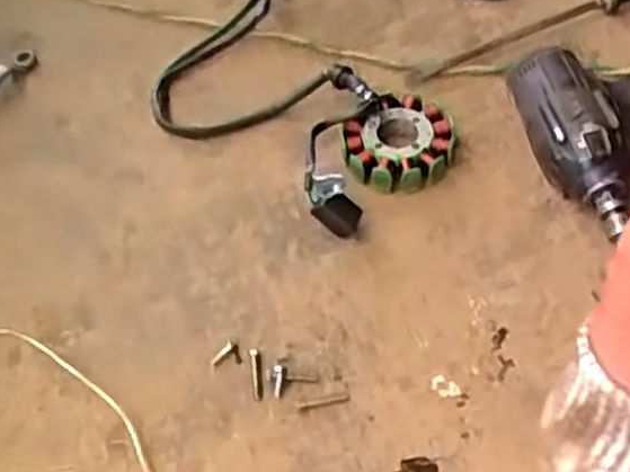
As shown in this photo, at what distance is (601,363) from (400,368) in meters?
0.209

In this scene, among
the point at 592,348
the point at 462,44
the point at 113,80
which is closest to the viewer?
the point at 592,348

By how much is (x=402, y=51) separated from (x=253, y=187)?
0.686ft

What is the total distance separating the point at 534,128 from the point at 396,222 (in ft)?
0.403

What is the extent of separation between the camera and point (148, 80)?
101.6 centimetres

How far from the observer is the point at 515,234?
620 millimetres

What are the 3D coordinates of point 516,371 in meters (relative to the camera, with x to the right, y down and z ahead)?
(0.130, 0.087, 0.557)

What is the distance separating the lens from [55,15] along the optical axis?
854mm

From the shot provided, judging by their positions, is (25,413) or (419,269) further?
(419,269)

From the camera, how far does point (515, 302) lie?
23.35 inches

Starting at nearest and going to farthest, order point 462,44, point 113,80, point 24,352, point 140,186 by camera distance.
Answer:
point 24,352 → point 140,186 → point 462,44 → point 113,80

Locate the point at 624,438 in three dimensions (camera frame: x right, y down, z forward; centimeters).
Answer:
(12.5, 8.2, 34.8)

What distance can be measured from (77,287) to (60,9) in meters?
0.348

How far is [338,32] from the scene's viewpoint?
0.903 m

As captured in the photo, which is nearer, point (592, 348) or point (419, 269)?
point (592, 348)

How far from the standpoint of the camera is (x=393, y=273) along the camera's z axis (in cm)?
62.4

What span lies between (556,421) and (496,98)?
15.01 inches

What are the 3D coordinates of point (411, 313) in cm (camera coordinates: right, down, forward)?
(6.6, 5.3, 59.3)

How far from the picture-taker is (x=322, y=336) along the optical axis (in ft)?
1.913

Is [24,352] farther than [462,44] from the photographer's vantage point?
No

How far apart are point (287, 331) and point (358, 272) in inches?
2.87

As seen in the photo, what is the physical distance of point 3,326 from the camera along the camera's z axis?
60.0 cm

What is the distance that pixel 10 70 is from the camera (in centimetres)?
76.4
